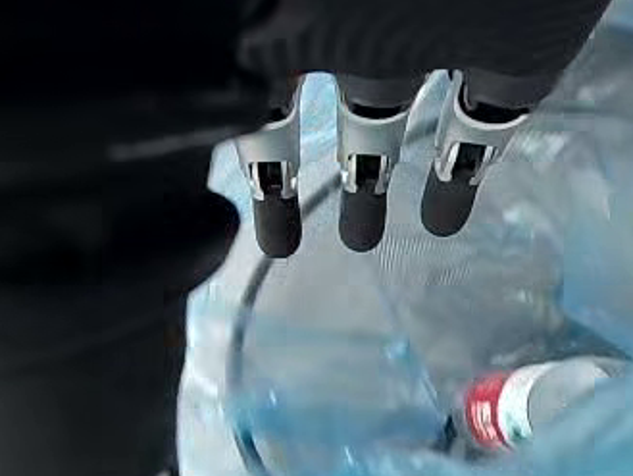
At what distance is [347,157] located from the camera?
0.156 m

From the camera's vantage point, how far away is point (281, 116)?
0.434ft

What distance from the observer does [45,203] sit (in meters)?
0.053

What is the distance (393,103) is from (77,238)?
9.0 centimetres

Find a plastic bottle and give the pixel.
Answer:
(531, 399)

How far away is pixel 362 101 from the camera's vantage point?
13.0cm

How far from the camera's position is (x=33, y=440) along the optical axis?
0.184 feet

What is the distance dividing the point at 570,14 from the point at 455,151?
0.071 meters

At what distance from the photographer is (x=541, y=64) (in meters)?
0.085

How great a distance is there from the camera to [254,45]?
0.224ft

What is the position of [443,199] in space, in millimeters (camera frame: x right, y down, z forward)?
(36, -11, 165)

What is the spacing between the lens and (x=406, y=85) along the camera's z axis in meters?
0.116

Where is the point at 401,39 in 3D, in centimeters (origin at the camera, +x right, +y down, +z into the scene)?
(1.1, -2.6, 7.8)
